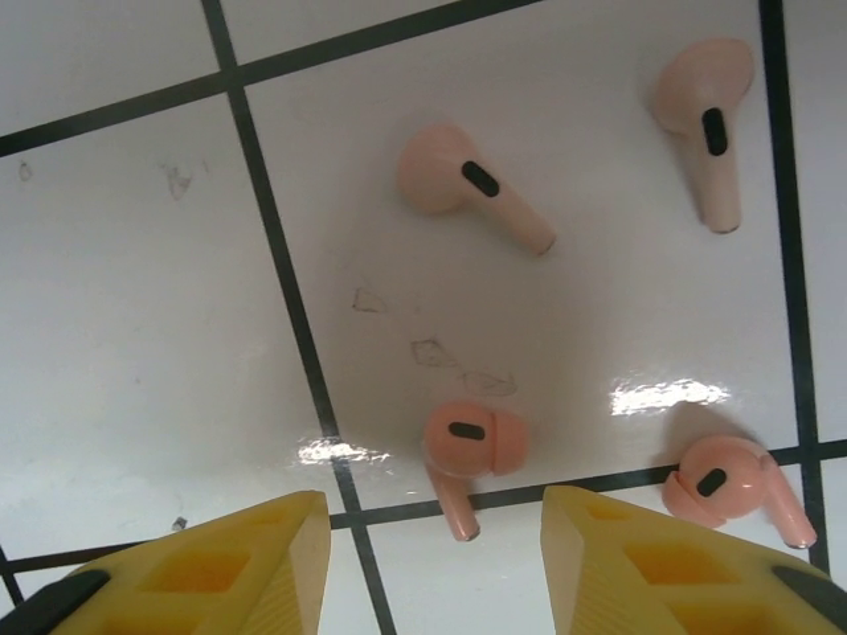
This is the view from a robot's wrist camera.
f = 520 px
- If the camera image were flipped horizontally, on which side of the coral earbud @ (442, 171) would the coral-orange earbud @ (728, 476) appear, left or right?
- Left
- Nudge the coral earbud @ (442, 171) a little rightward in the picture: are the white tile @ (649, 311) and the coral earbud @ (442, 171) then closer together or further apart?
- Closer together
- Which edge of the image, right or left, is the gripper closer to than the coral-orange earbud @ (728, 476) is?
- Left
- A person stands in front of the camera, facing it. Which of their hands, right or left, is farther from the white tile @ (649, 311)?
- Right
